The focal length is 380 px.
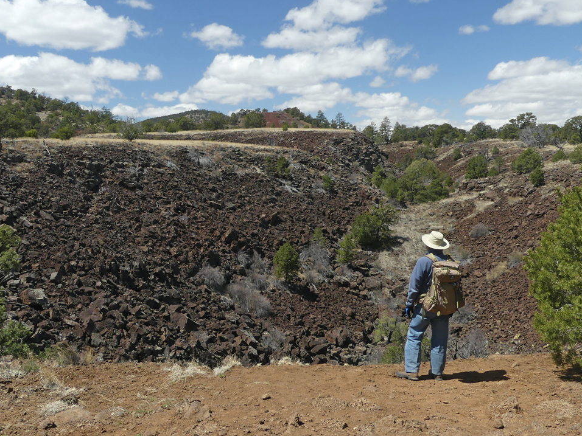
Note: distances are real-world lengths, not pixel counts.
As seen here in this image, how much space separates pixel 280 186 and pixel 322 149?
50.9 ft

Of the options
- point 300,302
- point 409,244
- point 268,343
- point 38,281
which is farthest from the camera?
point 409,244

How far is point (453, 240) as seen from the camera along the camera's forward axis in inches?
800

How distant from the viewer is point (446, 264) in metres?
4.58

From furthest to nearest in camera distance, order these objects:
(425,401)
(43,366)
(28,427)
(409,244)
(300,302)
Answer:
(409,244) → (300,302) → (43,366) → (425,401) → (28,427)

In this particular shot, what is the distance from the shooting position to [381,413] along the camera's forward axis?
11.3 feet

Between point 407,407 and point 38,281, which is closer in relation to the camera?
point 407,407

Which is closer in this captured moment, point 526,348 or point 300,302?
point 526,348

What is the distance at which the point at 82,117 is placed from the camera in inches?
1998

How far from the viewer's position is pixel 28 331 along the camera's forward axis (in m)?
6.14

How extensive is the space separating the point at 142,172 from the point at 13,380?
55.2 ft

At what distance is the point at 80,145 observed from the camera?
67.9 feet

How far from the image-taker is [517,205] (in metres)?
20.7

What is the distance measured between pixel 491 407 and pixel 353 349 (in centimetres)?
820

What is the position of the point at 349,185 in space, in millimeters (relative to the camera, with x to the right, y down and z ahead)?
(4459, -2490, 29269)

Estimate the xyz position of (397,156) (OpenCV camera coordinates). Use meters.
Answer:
(15.42, -8.96, 55.53)

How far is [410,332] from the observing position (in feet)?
15.5

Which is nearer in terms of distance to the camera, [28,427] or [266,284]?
[28,427]

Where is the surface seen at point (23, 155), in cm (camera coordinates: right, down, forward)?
(-1214, -282, 1664)

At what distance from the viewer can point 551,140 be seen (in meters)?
36.4

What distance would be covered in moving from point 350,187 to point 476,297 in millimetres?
15620

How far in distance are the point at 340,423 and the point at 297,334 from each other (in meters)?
8.46

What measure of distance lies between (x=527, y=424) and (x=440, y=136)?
2573 inches
